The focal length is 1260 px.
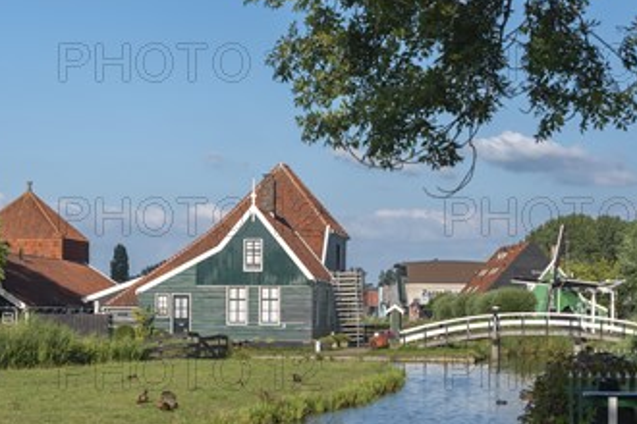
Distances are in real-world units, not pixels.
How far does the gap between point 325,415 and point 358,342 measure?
34396mm

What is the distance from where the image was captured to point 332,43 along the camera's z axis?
1855 cm

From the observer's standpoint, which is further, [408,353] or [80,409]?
[408,353]

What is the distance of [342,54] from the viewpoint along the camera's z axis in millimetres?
18471

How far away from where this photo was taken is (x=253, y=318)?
5807 centimetres

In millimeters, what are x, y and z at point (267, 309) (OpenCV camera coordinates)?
(-2365, 4509, 58095)

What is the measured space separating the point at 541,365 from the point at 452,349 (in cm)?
731

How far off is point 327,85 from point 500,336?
43196 millimetres

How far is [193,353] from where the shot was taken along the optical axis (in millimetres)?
47238

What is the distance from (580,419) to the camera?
1866 centimetres

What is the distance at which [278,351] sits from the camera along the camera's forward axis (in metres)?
53.0

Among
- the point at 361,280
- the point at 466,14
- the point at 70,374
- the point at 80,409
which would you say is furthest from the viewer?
the point at 361,280

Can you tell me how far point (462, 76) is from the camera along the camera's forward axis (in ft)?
58.4

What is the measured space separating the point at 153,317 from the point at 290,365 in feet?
48.3

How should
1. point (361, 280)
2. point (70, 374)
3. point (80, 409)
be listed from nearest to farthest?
1. point (80, 409)
2. point (70, 374)
3. point (361, 280)

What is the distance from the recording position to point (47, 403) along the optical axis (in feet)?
84.6

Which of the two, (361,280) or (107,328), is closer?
(107,328)

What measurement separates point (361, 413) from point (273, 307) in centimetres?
2862

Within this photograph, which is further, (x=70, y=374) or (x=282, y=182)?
(x=282, y=182)

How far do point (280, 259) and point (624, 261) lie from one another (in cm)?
2390

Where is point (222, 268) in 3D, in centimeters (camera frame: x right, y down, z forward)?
(-446, 265, 5853)

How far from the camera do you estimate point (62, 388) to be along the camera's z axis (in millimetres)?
30187

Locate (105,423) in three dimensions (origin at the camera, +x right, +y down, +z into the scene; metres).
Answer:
(-3.84, 3.81, 22.39)
